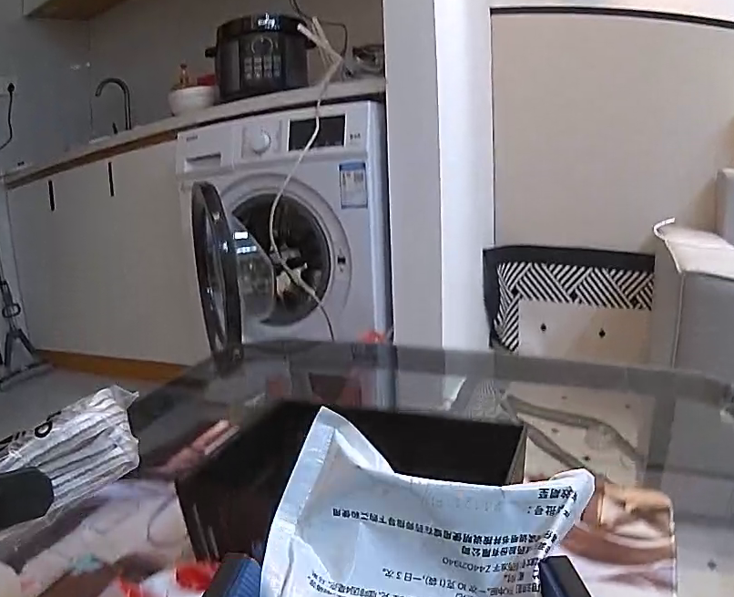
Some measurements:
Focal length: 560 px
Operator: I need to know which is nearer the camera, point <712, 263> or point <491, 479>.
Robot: When point <712, 263> and point <491, 479> are compared by distance to the camera, the closer is point <491, 479>.
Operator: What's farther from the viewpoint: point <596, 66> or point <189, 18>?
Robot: Of point <596, 66> and point <189, 18>, the more distant from the viewpoint is point <189, 18>.
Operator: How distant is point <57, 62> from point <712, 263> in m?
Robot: The distance of point <712, 263> from point <57, 62> is about 2.74m.
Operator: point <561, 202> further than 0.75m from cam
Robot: Yep
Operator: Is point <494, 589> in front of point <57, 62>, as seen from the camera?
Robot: Yep
